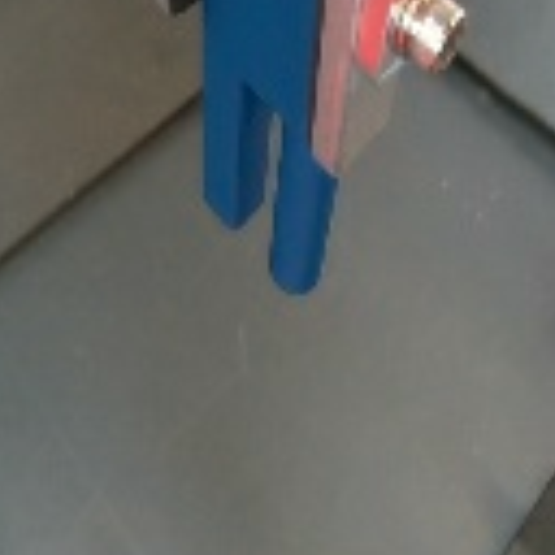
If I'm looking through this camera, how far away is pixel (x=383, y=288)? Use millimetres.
Roughly 311 mm.
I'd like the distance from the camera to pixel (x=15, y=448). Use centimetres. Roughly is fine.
26 cm, roughly.
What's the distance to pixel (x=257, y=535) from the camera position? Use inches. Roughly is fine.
10 in, roughly.
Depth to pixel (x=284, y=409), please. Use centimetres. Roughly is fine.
Looks like 28 cm.
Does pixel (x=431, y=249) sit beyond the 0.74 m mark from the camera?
no
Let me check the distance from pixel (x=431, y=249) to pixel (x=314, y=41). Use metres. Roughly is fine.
0.21 m or so.
